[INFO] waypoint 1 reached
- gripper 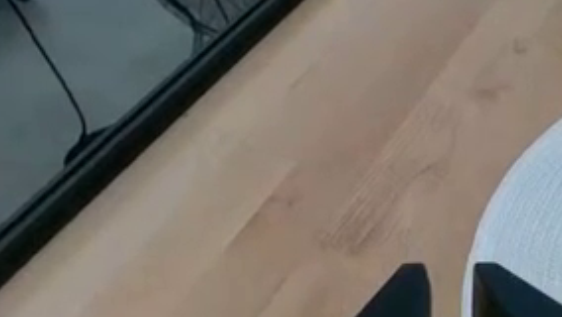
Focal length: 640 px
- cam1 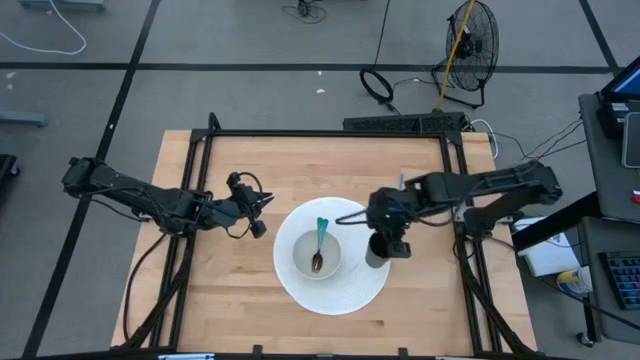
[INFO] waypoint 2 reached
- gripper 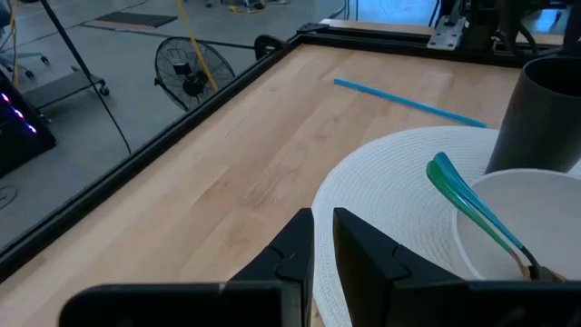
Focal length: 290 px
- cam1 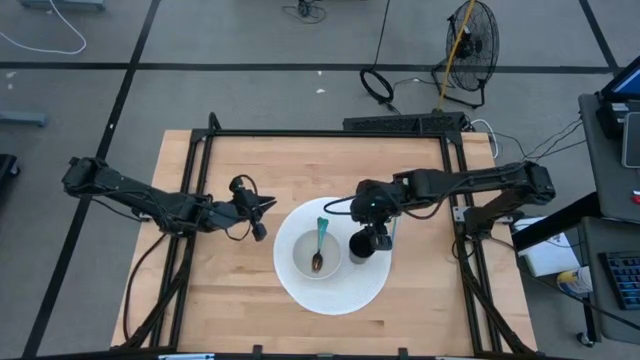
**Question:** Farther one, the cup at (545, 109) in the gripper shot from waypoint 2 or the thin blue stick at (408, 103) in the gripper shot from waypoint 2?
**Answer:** The thin blue stick.

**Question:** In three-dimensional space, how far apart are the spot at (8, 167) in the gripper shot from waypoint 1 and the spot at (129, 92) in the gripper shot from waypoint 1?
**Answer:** 41cm.

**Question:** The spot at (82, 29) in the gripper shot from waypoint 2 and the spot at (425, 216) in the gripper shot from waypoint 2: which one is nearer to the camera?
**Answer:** The spot at (425, 216) in the gripper shot from waypoint 2.

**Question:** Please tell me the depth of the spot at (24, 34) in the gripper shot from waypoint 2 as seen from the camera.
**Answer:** 358cm.

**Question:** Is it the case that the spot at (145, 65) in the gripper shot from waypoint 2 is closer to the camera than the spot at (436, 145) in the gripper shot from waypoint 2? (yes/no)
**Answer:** No.

